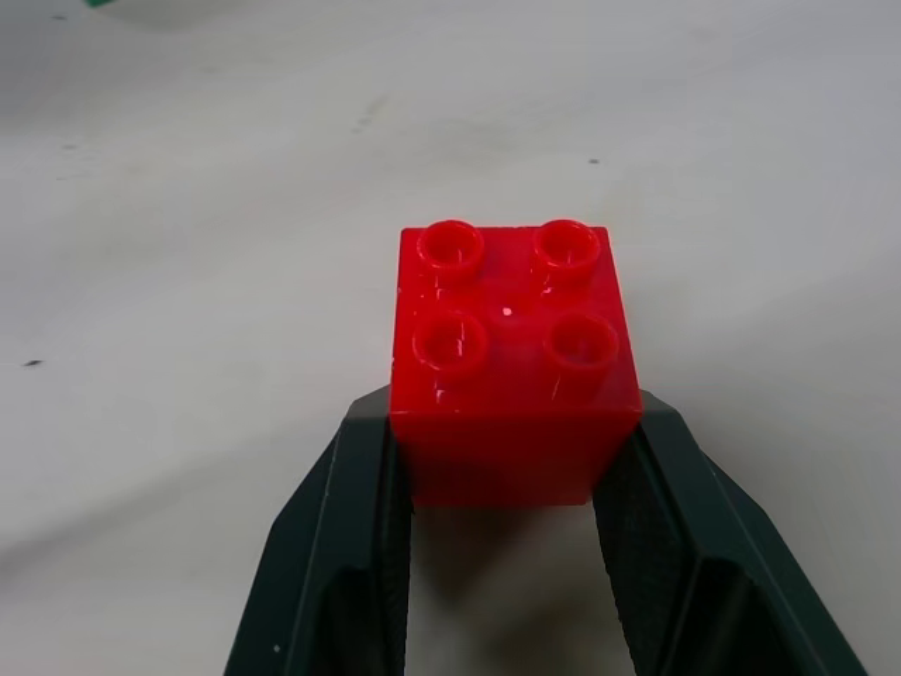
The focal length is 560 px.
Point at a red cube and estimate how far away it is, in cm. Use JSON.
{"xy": [517, 400], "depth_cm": 7.0}
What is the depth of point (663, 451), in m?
0.07
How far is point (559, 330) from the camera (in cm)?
7.2
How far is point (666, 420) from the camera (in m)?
0.07
